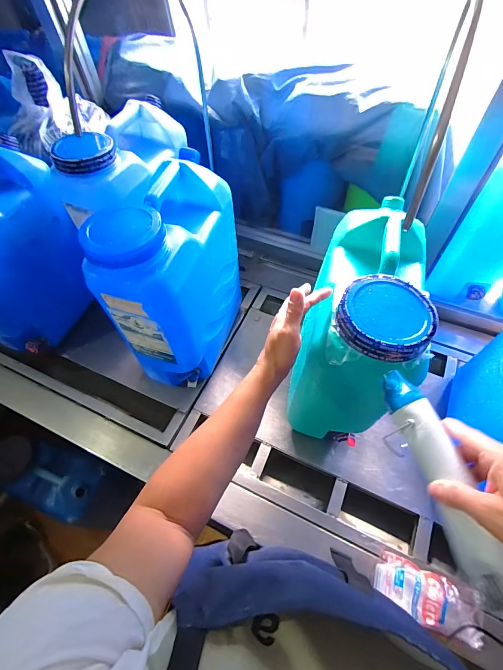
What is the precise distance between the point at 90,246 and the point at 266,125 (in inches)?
22.51

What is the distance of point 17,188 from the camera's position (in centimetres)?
71.1

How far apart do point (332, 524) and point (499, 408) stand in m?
0.38

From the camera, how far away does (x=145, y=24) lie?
1.00 meters

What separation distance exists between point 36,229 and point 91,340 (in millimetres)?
316

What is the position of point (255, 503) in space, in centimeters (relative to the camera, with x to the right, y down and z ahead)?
(0.8, 35.1, 68.6)

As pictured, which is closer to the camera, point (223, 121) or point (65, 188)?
point (65, 188)

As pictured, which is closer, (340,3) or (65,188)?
(65,188)

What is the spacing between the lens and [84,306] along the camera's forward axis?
3.001 ft

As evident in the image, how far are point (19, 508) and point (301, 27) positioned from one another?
6.153ft

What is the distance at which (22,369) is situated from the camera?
0.85 metres

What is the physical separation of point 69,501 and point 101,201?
83.0 cm

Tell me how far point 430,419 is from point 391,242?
27.3 centimetres

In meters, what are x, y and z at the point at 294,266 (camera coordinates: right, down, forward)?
(0.142, -0.226, 1.083)

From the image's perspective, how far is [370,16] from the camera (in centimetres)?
92.0

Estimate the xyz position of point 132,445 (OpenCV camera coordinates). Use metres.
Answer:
(-0.288, 0.267, 0.798)

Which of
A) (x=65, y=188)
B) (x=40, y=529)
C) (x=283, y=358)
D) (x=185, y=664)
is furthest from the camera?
(x=40, y=529)

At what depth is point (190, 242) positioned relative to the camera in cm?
55.4

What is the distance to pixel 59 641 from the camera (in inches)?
6.96

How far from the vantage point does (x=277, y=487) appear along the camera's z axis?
2.359ft

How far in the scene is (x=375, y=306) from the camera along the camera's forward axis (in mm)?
431

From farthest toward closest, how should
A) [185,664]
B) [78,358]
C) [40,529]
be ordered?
[40,529] → [78,358] → [185,664]
